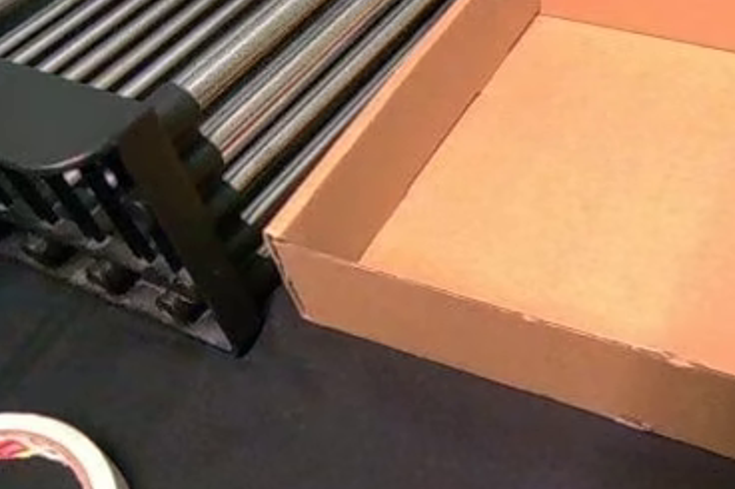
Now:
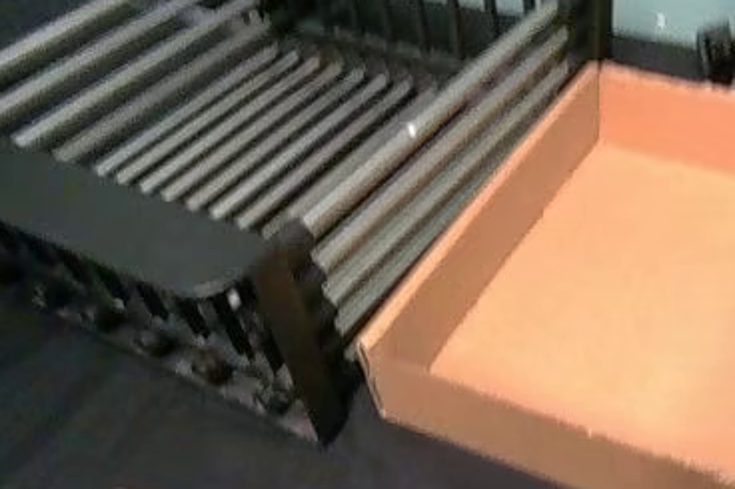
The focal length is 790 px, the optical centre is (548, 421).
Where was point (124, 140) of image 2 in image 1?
[3, 27]
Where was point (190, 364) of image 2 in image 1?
[86, 270]
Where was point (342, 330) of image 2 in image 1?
[249, 220]
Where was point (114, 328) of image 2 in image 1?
[2, 237]
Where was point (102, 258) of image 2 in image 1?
out of view
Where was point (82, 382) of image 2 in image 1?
out of view
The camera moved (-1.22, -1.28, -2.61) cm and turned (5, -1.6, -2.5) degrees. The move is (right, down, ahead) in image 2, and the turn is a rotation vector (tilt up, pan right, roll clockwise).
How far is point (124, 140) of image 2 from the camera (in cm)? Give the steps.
Same point in image 1: (3, 27)
Lens distortion: small
Corrected for the turn = (3, 27) rotated by (-5, 1.6, 2.5) degrees = (70, 95)
Parallax in x = 70 - 124 = -54 px
Pixels from centre = 70 - 548 = -478 px
Depth = (focal length * move right - pixels from centre * move ahead) / parallax = (790 * (-1.22) - (-478) * (-2.61)) / (-54) = (-963.8 - 1247.58) / (-54) = -2211.38 / (-54) = 41.0 cm
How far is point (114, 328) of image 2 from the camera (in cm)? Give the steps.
Same point in image 1: (2, 237)
Lens distortion: too large to triangulate
Depth by eye ≈ 32.6 cm
